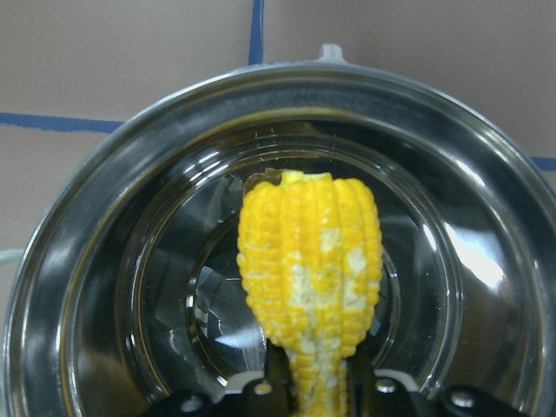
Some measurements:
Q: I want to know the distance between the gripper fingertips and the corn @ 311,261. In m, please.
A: 0.054 meters
